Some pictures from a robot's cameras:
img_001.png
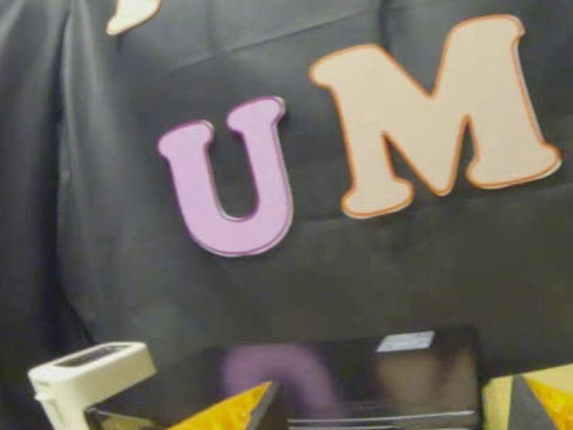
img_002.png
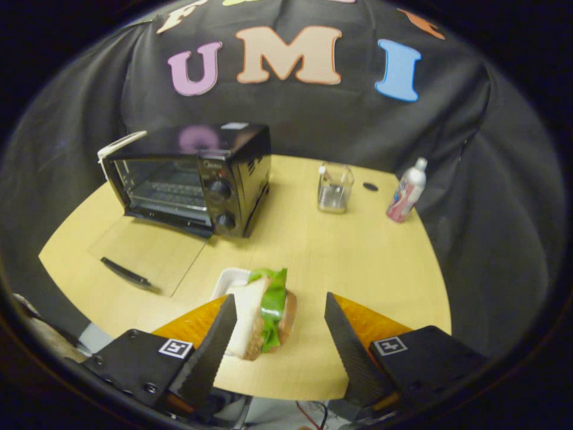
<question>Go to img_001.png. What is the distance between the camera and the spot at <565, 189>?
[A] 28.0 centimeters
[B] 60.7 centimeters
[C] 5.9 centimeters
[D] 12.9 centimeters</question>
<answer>B</answer>
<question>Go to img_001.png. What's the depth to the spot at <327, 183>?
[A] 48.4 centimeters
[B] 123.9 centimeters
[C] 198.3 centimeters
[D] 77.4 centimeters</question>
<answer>D</answer>
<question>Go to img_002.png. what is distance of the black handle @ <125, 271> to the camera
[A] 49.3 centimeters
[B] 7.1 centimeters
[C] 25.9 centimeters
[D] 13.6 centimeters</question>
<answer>C</answer>
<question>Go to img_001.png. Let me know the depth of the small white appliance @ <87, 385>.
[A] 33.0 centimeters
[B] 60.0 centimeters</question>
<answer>B</answer>
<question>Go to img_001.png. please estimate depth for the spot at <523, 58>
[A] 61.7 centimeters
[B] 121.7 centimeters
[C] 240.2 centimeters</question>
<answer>A</answer>
